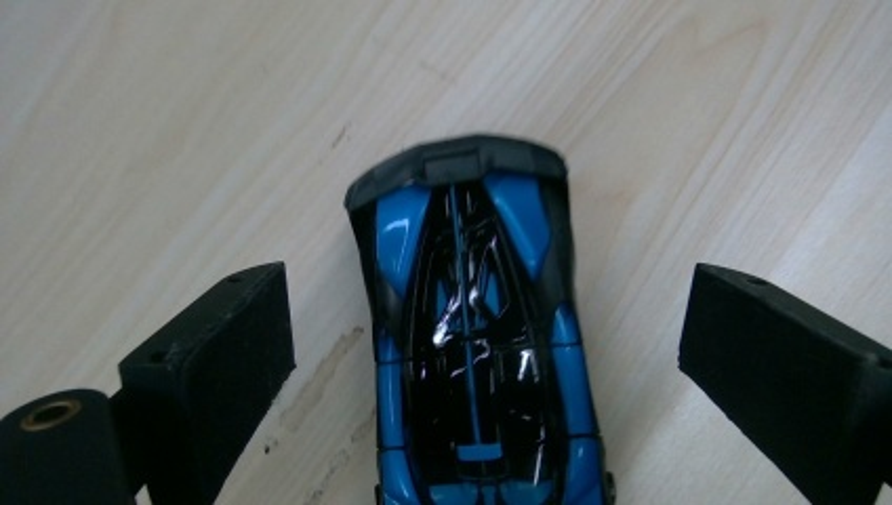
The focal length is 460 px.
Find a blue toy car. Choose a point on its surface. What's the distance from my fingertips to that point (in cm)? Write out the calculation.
Where the fingertips would meet: pixel (487, 278), depth ≈ 11.2 cm
Blue toy car: pixel (459, 207), depth ≈ 13.5 cm
Forward = object depth − fingertip depth = 13.5 − 11.2 = 2.3 cm
Right of the fingertips ≈ -0.6 cm
Down from the fingertips ≈ -2.0 cm
Total distance = √(forward² + right² + down²) = √(2.3² + (-0.6)² + (-2.0)²) = 3.1 cm
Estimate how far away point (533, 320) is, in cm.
12.7
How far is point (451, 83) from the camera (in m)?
0.19
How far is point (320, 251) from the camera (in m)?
0.18
